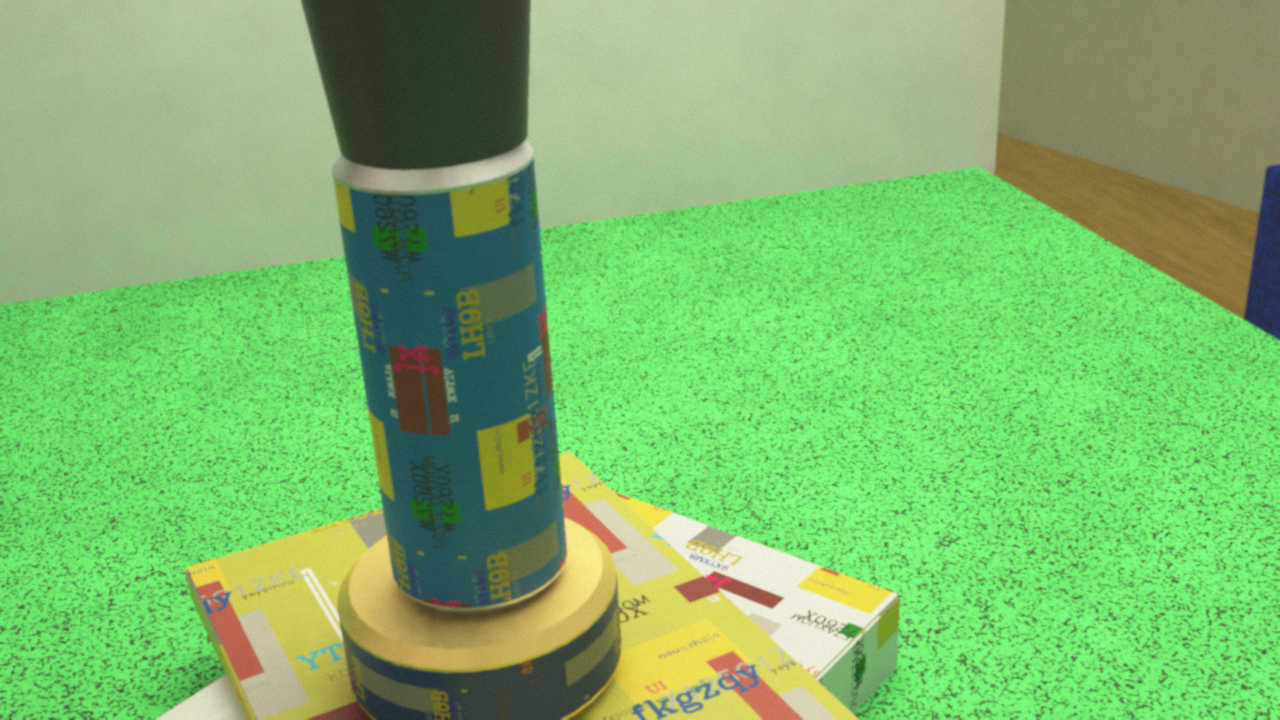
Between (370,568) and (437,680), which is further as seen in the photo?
(370,568)

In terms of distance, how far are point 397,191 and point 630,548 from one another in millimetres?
193

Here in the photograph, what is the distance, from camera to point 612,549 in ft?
1.624

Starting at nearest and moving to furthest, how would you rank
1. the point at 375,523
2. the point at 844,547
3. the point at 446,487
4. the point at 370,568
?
the point at 446,487, the point at 370,568, the point at 375,523, the point at 844,547

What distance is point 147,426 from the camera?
69.4 centimetres

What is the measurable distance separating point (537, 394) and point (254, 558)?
0.565 ft

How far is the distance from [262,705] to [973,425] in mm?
362

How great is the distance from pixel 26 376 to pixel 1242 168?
322.2cm

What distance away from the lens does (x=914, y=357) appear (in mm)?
722

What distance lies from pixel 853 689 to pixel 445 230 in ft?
0.729

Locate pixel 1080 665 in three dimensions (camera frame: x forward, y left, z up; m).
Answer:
(0.491, -0.155, -0.108)

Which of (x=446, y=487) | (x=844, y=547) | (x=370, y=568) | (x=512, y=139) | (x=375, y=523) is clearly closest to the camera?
(x=512, y=139)

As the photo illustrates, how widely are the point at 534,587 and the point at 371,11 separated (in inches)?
6.68

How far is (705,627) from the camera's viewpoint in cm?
45.1

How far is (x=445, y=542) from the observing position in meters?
0.389

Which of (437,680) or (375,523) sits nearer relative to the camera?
(437,680)

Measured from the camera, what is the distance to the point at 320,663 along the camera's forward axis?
444 mm

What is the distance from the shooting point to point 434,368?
0.366 meters

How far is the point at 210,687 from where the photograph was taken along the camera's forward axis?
455 mm

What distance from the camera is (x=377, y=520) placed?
0.521 meters

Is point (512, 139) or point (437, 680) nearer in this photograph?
point (512, 139)

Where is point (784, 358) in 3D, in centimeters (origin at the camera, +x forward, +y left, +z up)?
(72.9, -7.6, 0.1)

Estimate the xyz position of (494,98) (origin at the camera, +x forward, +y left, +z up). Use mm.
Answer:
(346, 36, 65)
